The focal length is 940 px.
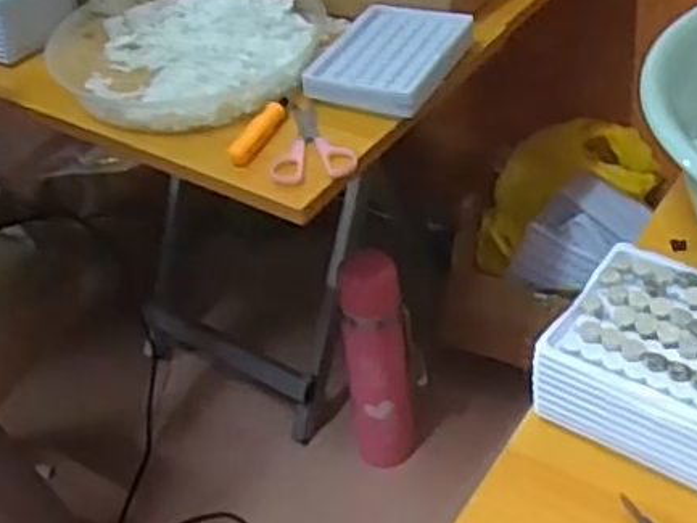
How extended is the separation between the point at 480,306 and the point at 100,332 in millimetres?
415

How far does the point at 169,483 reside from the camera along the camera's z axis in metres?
1.030

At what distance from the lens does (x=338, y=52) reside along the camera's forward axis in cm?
71.2

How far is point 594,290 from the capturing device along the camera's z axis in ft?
1.560

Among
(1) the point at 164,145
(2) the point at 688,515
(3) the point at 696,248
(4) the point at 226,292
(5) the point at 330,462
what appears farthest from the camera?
(4) the point at 226,292

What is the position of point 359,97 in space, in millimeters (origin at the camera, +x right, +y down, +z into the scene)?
(8, -120, 686)

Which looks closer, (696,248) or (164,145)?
(696,248)

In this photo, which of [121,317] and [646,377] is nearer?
[646,377]

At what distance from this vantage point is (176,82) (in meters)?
0.726

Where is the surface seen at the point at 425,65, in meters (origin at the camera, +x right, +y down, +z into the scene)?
(0.056, -0.143, 0.680)

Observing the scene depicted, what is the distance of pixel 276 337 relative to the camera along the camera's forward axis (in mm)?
1172

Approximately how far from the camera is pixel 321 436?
1045mm

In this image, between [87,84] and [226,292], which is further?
[226,292]

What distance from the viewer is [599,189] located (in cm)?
100.8

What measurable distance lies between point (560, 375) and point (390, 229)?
0.619m

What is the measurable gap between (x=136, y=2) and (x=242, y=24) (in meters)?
0.111

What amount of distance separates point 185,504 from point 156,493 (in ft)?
0.118

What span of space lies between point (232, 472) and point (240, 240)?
27.8cm

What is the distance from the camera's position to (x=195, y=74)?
2.374ft

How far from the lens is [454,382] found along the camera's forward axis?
1.086m

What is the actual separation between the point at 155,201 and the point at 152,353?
7.03 inches

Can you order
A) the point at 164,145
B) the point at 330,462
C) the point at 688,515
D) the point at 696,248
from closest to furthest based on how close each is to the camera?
the point at 688,515 < the point at 696,248 < the point at 164,145 < the point at 330,462

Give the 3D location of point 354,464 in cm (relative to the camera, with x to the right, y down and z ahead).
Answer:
(0.7, 22.1, 101.8)
